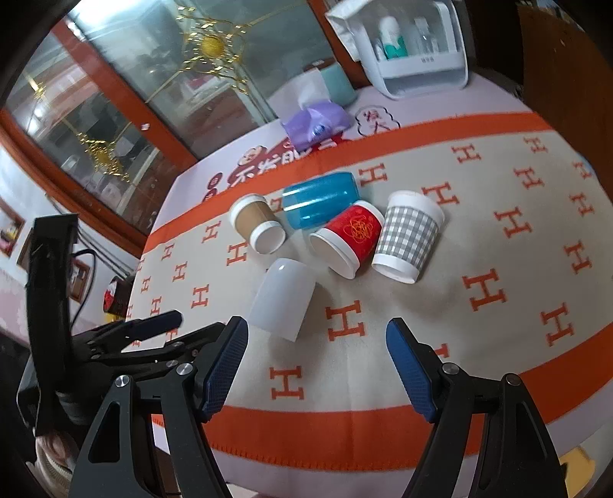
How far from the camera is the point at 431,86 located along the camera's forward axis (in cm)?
43.5

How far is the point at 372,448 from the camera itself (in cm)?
20.1

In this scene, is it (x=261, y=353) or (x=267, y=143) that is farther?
(x=267, y=143)

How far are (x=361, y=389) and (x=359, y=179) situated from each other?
12.93 inches

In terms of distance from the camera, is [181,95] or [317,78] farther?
[181,95]

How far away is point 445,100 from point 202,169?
2.567 feet

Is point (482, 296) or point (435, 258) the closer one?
point (482, 296)

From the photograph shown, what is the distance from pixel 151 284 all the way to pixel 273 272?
45.9 centimetres

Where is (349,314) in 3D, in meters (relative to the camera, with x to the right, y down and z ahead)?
(0.043, 0.064, 0.291)

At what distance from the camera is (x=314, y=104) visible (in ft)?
1.471

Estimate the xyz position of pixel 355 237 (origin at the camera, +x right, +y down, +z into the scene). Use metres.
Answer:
(0.046, -0.030, 0.270)

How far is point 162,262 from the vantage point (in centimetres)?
54.1

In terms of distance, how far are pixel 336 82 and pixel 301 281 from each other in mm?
518

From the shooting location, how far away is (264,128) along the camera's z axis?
66.9 cm

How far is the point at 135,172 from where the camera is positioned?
4.285 ft

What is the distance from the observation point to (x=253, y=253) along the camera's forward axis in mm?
408

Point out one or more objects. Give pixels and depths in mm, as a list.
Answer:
- grey checked cup (406, 238): 238 mm
- brown paper cup (258, 226): 348 mm
- white cup (281, 300): 277 mm
- red cup (346, 239): 266 mm
- purple tissue pack (315, 122): 456 mm
- teal tissue box (333, 82): 463 mm

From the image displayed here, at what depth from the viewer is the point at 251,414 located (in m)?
0.273
